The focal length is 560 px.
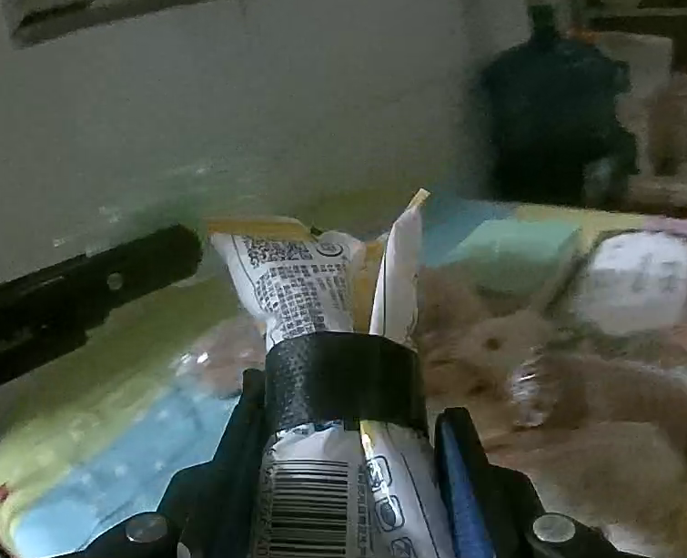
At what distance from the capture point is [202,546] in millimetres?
76

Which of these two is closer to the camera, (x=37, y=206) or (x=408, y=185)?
(x=37, y=206)

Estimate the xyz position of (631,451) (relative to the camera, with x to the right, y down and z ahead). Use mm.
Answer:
(99, 60, 170)

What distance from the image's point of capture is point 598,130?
0.965 m

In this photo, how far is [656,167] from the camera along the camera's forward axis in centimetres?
128.0

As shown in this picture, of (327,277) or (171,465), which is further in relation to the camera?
(171,465)

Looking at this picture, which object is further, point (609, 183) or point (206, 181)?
point (609, 183)

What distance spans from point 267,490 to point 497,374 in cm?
14.6

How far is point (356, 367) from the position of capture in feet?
0.381

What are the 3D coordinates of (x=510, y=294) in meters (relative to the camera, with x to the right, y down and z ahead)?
(0.083, 0.008, 0.269)

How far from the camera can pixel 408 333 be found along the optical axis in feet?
0.433

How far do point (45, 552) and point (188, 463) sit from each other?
0.336 feet

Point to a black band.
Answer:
(347,382)

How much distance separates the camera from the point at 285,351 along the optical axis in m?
0.120

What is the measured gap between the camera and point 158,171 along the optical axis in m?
0.494

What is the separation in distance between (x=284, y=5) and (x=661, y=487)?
0.608 meters

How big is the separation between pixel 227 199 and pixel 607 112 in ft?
2.520

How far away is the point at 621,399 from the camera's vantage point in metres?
0.212
